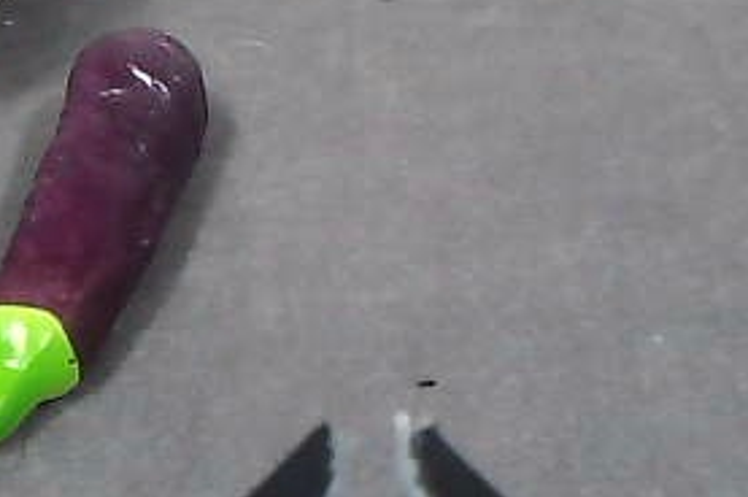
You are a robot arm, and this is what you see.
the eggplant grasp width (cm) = 3.3
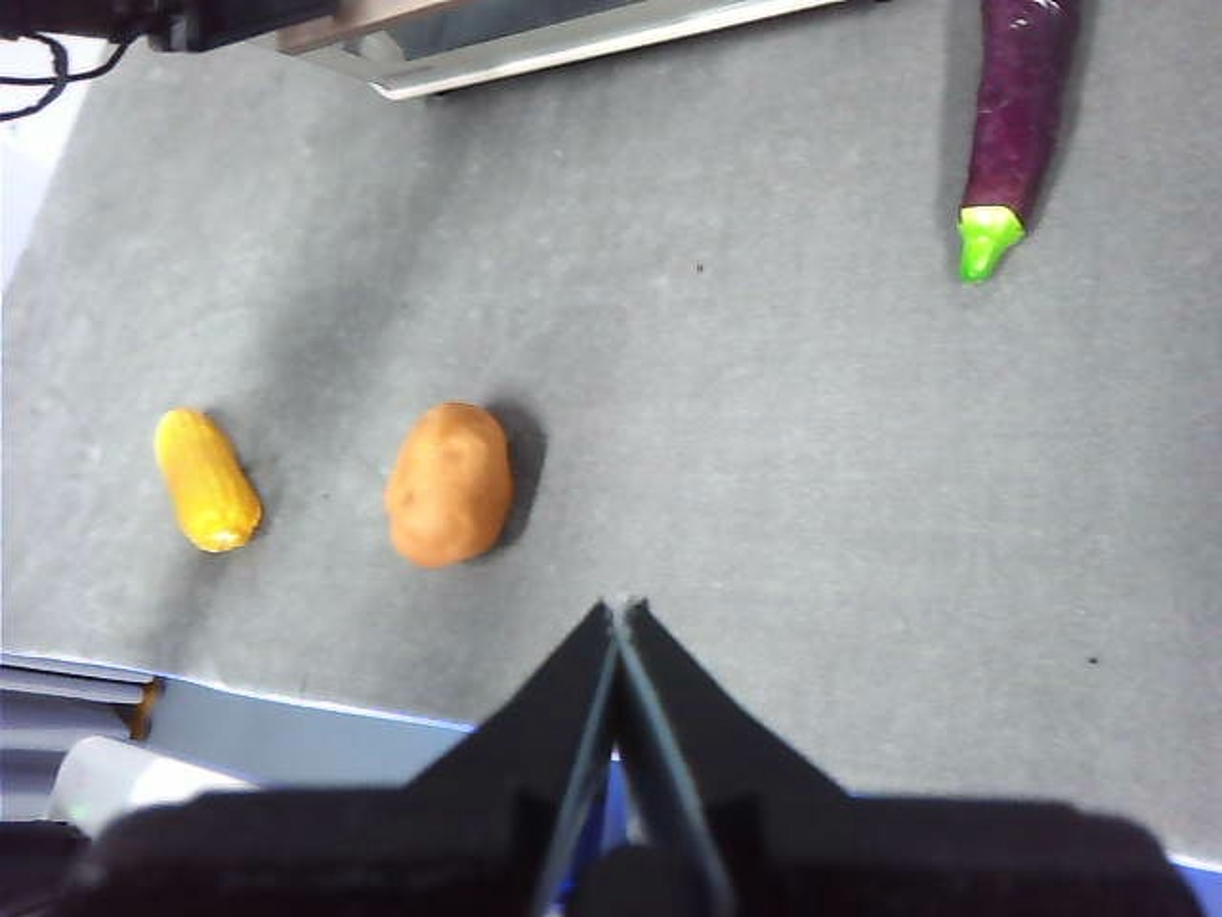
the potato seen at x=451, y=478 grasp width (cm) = 6.4
